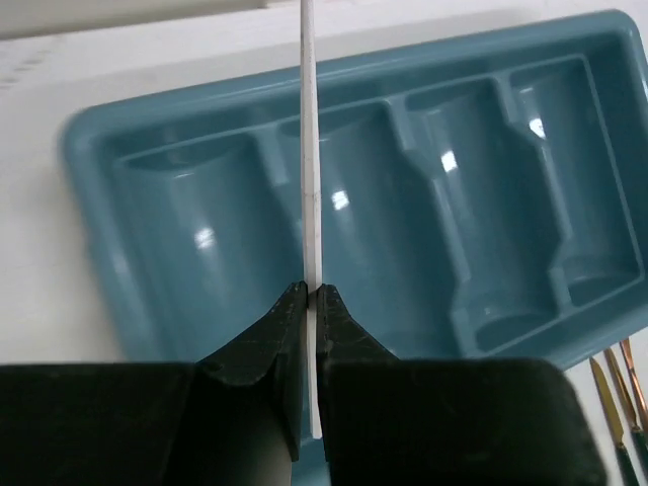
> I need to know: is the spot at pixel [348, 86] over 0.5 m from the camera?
No.
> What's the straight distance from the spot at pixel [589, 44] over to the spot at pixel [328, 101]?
0.278 m.
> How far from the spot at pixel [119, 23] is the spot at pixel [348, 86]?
0.203 m.
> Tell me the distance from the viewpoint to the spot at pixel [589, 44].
0.385 m.
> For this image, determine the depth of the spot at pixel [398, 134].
0.342 m.
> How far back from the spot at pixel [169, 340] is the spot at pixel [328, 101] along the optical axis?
0.065 m.
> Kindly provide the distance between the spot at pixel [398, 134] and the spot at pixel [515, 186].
0.152 m.
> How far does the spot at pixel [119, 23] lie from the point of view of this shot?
0.329 m.
